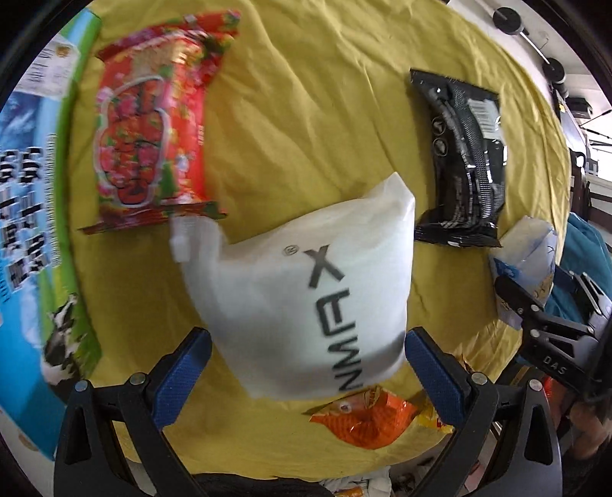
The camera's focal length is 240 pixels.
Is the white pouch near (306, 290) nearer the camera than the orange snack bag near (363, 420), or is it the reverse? white pouch
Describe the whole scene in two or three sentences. A wrist or gripper camera looks down at a yellow cloth, with two black gripper fingers with blue pads on either side of a white plastic bag printed with dark letters. Around it lie a red packet, a black packet, an orange wrapper and a large blue and green package with a picture of a cow. Part of another black robotic device and some clutter are visible at the right edge.
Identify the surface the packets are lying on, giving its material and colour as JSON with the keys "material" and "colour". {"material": "cloth", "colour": "yellow"}
